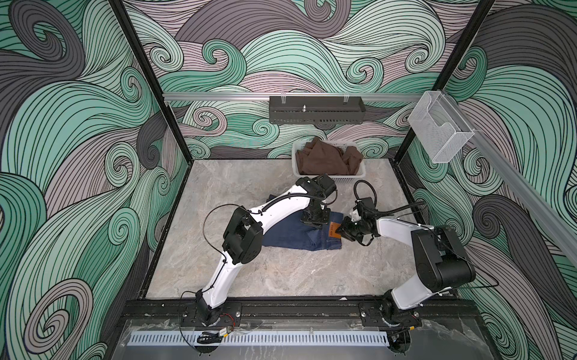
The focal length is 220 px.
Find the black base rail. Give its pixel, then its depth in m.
(244, 313), 0.755 m
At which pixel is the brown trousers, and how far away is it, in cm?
(318, 157), 113.5 cm
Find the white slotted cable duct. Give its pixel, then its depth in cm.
(360, 338), 71.1 cm
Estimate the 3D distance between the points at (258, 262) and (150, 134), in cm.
70.3
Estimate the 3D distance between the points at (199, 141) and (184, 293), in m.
0.762
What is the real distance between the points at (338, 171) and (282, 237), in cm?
44.1
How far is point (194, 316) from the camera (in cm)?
73.8
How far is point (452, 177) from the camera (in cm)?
89.3
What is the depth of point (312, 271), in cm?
85.1
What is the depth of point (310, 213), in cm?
74.9
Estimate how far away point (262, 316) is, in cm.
75.5
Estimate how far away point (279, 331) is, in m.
0.726
